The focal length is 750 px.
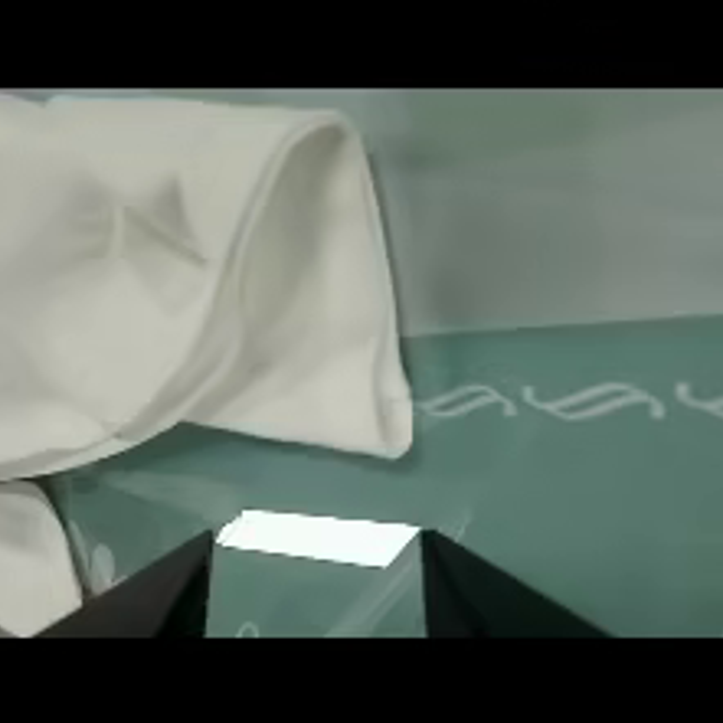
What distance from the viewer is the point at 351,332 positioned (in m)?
0.218

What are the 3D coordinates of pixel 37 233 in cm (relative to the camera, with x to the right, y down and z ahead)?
(-11.7, -4.6, 26.6)

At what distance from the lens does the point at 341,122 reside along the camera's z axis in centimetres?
19.3

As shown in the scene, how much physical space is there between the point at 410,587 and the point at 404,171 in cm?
13.3

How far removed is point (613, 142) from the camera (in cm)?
16.5

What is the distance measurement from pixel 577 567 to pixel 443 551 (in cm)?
5.3

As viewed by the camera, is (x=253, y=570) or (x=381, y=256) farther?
(x=253, y=570)

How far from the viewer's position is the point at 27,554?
363 mm

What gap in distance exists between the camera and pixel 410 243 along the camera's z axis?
0.649 ft

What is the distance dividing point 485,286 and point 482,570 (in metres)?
0.070

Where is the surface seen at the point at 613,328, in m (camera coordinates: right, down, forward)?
(0.058, -0.007, 0.179)

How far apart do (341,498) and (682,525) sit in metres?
0.103

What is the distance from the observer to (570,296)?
182 mm

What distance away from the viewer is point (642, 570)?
199 millimetres

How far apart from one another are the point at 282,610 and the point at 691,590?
151mm

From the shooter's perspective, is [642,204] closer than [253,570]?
Yes

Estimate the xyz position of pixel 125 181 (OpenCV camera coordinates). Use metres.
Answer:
(-0.074, -0.056, 0.233)

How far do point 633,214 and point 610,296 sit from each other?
0.75 inches

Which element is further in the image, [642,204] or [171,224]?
[171,224]

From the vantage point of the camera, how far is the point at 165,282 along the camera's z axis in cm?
24.9

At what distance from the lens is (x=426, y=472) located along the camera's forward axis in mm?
224
